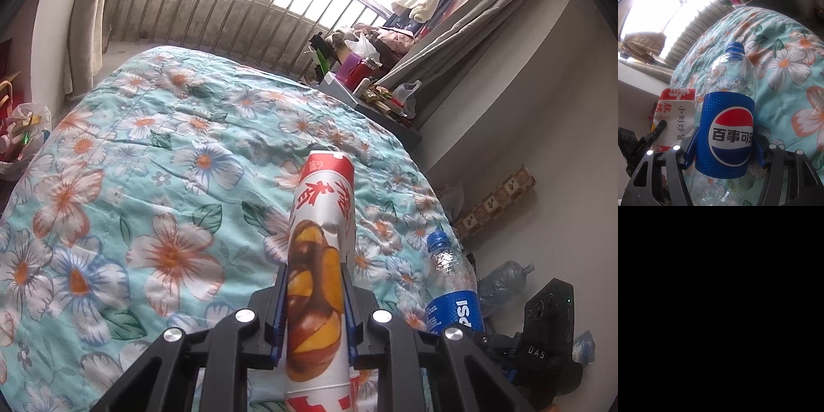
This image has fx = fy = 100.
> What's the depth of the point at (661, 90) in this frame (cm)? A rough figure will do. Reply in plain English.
It's 118 cm away.
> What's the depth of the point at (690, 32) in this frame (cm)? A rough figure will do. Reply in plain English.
It's 170 cm away.
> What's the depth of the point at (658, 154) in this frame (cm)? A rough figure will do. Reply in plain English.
It's 7 cm away.
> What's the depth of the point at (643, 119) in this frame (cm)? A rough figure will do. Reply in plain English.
It's 112 cm away.
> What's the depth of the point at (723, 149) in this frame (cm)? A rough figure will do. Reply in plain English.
It's 8 cm away.
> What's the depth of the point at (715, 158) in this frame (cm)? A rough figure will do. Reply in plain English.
It's 8 cm away.
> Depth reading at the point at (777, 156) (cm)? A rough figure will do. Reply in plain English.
Looks like 6 cm.
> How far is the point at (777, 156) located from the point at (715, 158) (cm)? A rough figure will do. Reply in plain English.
About 5 cm.
